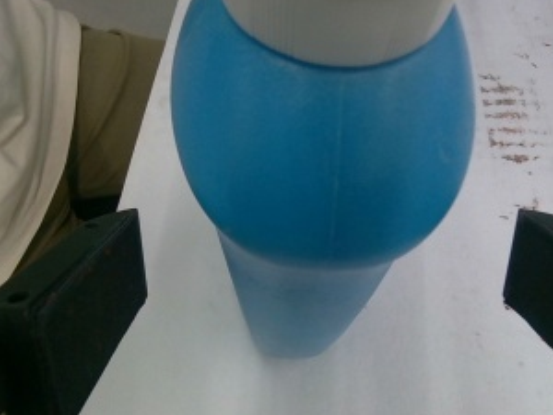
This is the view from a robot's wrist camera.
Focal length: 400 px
depth at the blue bottle seen at (330, 148)	5.3 centimetres
which farther the spot at (104, 196) or the spot at (211, 242)	the spot at (104, 196)
distance from camera to the spot at (152, 299)	21.2 centimetres
the spot at (152, 299) / the spot at (58, 277) distance	15.2 centimetres
